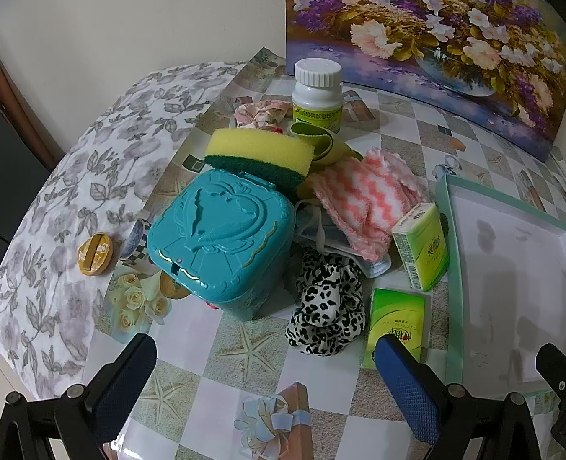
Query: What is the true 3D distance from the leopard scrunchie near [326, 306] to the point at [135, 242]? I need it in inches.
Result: Roughly 7.5 in.
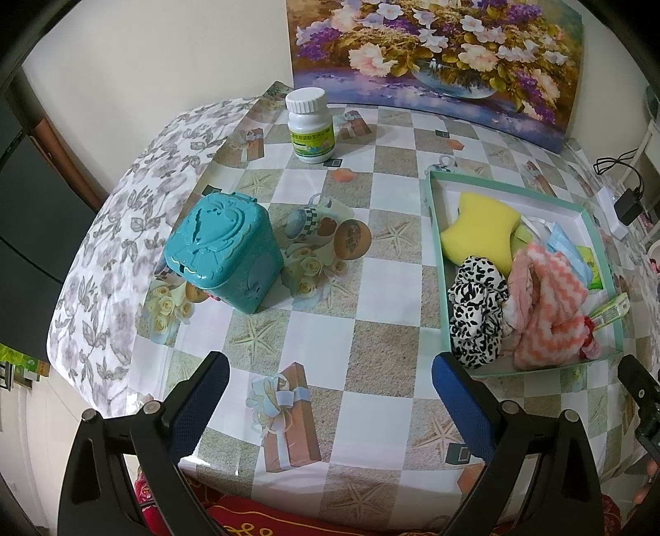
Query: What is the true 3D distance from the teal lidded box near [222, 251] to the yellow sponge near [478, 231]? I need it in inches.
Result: Roughly 8.9 in.
